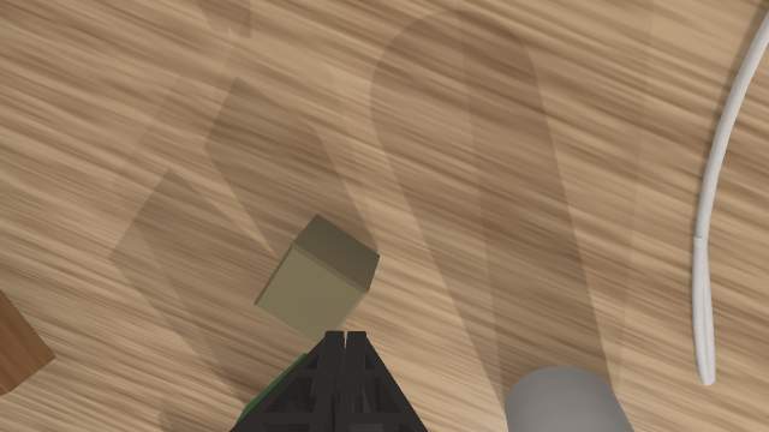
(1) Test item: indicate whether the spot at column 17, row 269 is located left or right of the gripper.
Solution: left
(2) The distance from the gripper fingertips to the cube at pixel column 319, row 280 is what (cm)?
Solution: about 3.3 cm
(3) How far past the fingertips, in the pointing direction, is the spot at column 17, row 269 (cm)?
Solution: about 8.8 cm
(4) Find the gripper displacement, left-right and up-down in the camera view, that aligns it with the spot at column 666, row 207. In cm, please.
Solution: right 12.4 cm / up 3.9 cm
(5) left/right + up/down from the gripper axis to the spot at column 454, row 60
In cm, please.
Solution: right 3.9 cm / up 9.4 cm
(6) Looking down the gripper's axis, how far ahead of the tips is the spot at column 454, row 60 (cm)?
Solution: about 4.8 cm
